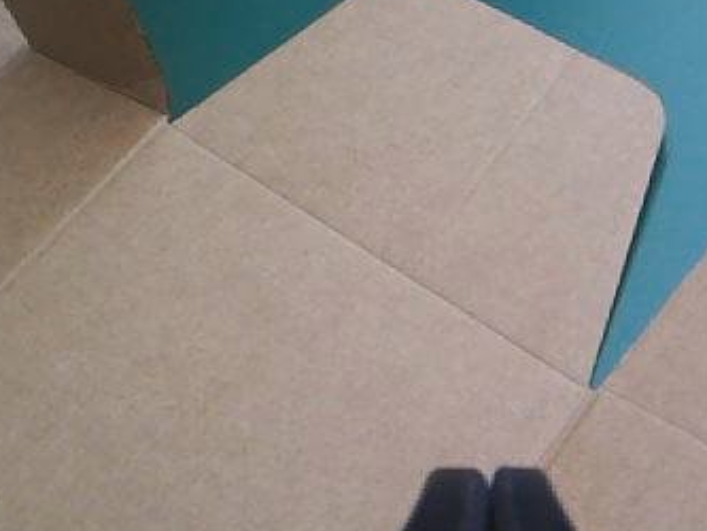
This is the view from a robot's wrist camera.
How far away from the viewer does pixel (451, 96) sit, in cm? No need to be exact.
37 cm
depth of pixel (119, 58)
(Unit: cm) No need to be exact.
38 cm
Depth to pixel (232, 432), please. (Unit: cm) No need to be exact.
31 cm
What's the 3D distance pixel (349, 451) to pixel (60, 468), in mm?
83 mm
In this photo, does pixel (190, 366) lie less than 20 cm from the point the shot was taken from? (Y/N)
N
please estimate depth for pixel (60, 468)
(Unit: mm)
313 mm
